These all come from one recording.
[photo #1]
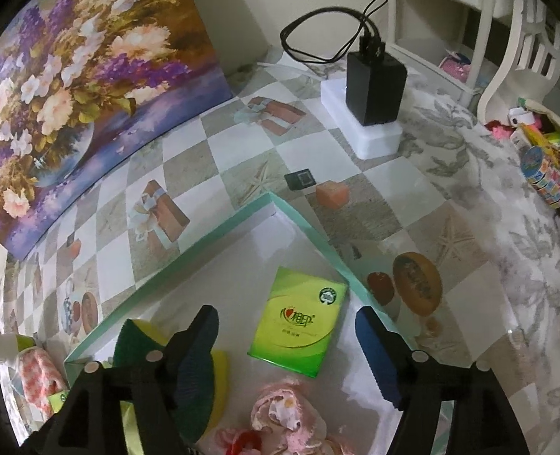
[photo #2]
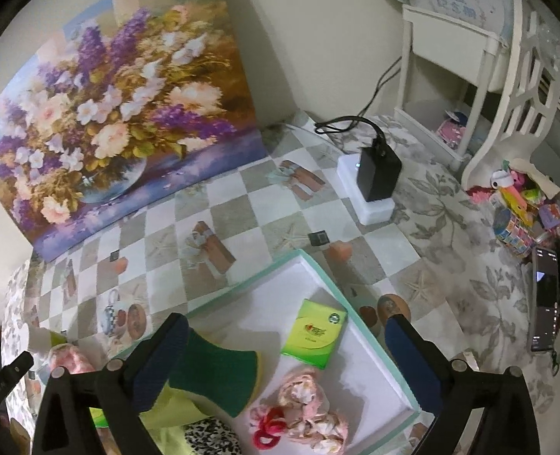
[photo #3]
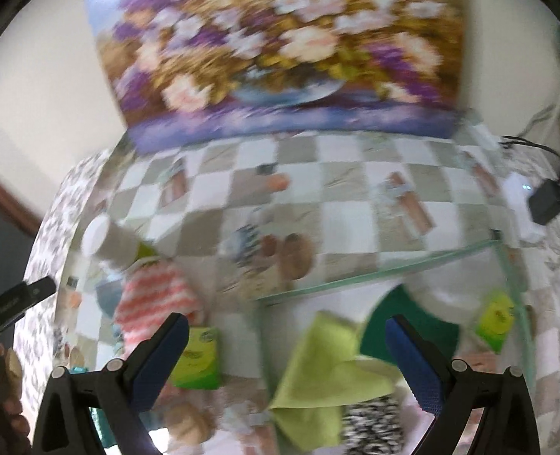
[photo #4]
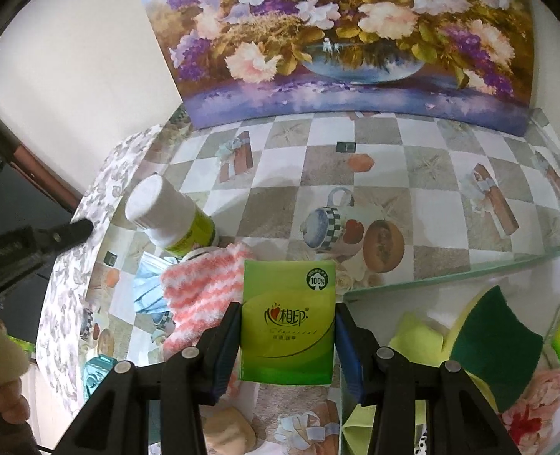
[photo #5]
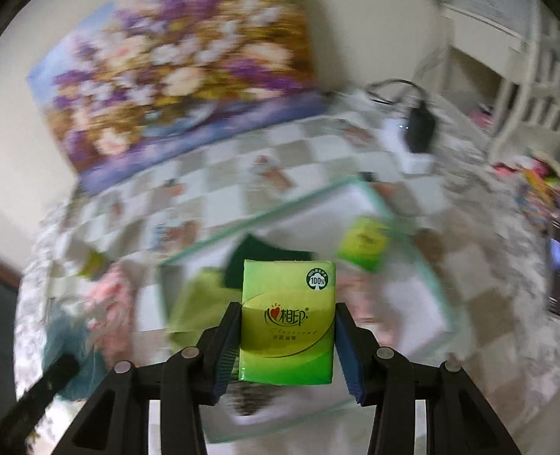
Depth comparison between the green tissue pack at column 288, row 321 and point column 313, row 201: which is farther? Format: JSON {"answer": "point column 313, row 201"}
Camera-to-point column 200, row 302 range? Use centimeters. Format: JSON {"answer_cm": 24.9}
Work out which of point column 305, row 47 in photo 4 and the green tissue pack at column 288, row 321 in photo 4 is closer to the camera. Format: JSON {"answer": "green tissue pack at column 288, row 321 in photo 4"}
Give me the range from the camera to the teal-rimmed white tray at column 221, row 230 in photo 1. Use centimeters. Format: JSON {"answer_cm": 17.3}
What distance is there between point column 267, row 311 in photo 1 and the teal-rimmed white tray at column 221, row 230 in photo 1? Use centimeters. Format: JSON {"answer_cm": 7.0}
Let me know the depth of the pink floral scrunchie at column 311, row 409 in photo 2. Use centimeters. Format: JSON {"answer_cm": 16.4}
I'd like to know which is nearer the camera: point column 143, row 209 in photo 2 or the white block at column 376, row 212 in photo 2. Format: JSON {"answer": "white block at column 376, row 212 in photo 2"}
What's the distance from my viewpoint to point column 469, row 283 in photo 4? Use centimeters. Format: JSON {"answer_cm": 15.2}
